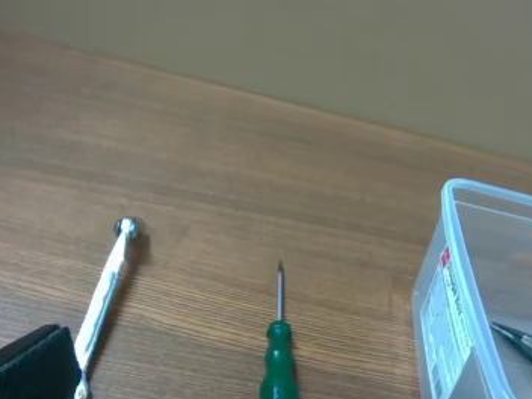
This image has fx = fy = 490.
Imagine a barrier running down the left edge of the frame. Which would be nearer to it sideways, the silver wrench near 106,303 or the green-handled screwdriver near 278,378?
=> the silver wrench
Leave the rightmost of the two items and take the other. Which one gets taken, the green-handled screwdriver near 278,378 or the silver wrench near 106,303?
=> the silver wrench
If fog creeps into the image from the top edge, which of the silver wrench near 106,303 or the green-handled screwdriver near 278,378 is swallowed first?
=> the silver wrench
